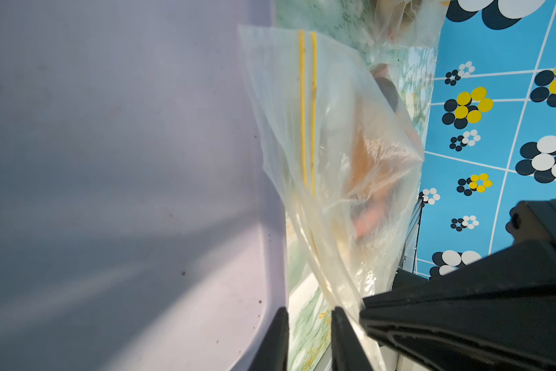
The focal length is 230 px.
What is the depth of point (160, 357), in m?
0.095
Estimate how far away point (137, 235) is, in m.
0.080
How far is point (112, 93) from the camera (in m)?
0.067
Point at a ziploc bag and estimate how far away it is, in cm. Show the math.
Position in the image: (409, 21)
Edges: (374, 23), (443, 23)
Span in pixels = 443 - 374 = 69 px
Actual span ≈ 6.7 cm
Depth = focal length * actual span / span in pixels = 230 * 6.7 / 69 = 22.3 cm
